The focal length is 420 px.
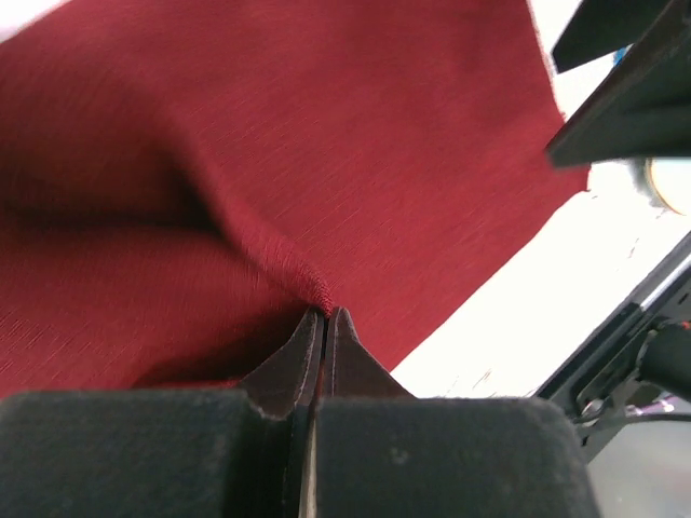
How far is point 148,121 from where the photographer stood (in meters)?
0.171

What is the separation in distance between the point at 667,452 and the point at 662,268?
0.281 meters

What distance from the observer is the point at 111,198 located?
0.176m

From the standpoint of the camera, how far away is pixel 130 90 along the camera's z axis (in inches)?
6.50

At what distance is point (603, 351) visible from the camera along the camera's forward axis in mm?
389

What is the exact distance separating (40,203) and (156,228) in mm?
43

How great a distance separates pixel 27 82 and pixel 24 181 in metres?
0.036

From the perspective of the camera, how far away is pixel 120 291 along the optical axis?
0.181 meters

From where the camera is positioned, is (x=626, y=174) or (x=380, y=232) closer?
(x=380, y=232)

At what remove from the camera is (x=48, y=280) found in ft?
0.556

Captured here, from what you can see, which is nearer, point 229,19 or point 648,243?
point 229,19

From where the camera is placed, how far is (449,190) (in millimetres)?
252

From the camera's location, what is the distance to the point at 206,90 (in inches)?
7.06

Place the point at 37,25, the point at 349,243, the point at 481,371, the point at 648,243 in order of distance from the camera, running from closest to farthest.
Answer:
the point at 37,25
the point at 349,243
the point at 481,371
the point at 648,243

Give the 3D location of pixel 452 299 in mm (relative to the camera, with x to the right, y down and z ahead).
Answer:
(69, 23, 277)

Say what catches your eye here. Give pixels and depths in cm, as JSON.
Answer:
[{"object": "ridge", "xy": [257, 240], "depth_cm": 20.5}]

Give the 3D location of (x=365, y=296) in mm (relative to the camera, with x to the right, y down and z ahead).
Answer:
(10, 19, 246)

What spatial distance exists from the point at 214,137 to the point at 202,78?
24 mm
